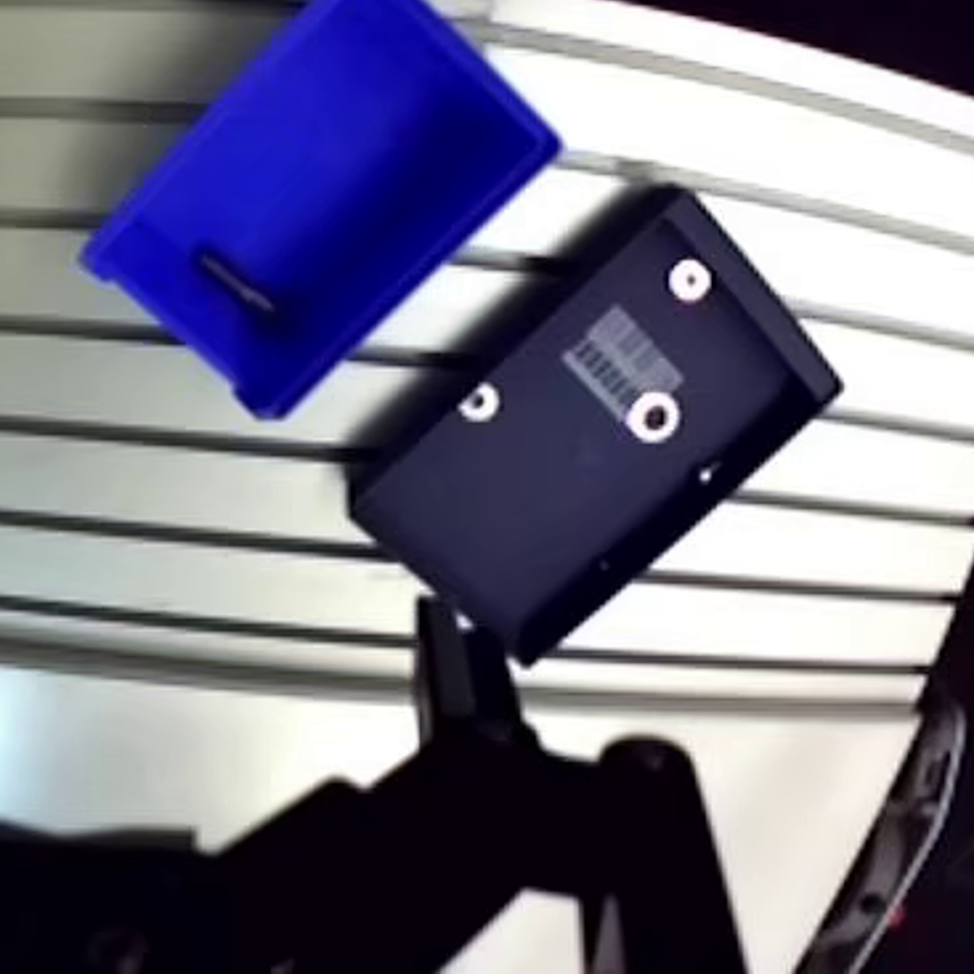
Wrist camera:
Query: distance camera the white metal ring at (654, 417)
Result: ~46.1 centimeters.
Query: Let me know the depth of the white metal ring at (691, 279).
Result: ~43.4 centimeters.
